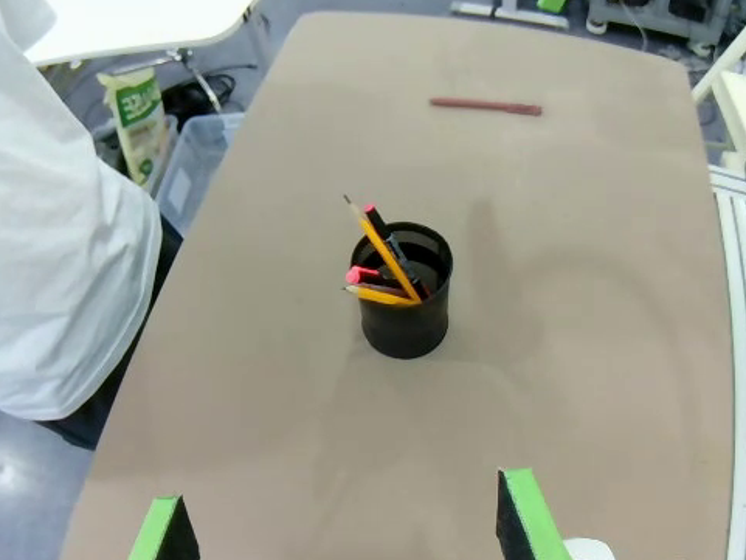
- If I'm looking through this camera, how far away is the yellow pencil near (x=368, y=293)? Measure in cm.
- 43.6 cm.
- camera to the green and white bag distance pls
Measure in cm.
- 167.2 cm.
